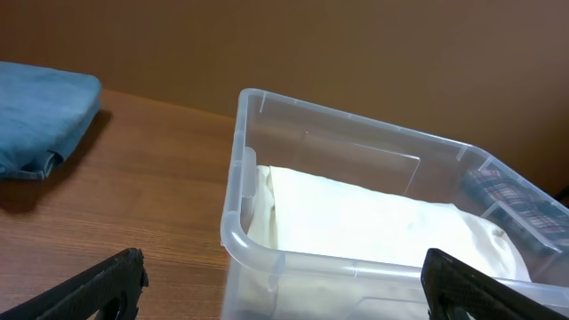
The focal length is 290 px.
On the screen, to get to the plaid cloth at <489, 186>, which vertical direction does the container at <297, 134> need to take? down
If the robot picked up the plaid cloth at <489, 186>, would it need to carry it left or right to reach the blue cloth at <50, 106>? left
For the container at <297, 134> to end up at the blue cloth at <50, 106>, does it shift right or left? left
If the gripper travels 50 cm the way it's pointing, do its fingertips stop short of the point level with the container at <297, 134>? No
